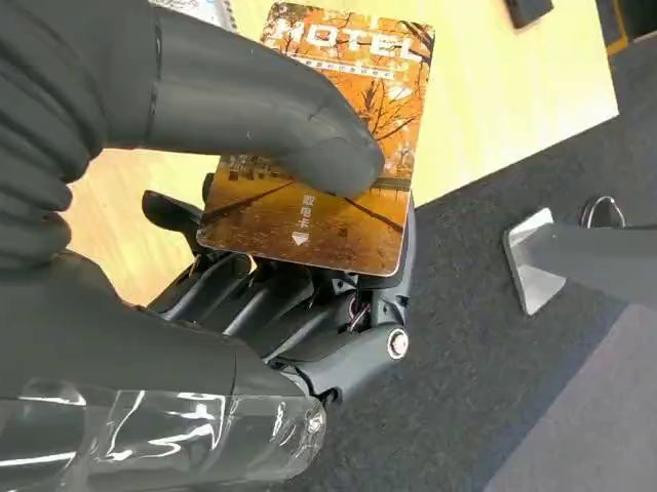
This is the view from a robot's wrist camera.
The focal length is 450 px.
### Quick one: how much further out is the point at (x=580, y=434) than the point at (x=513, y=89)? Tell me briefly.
By about 1.27 metres.

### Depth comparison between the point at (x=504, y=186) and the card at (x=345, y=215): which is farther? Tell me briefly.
I'd go with the point at (x=504, y=186).

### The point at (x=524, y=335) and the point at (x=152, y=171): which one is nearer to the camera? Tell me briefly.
I'd say the point at (x=152, y=171).

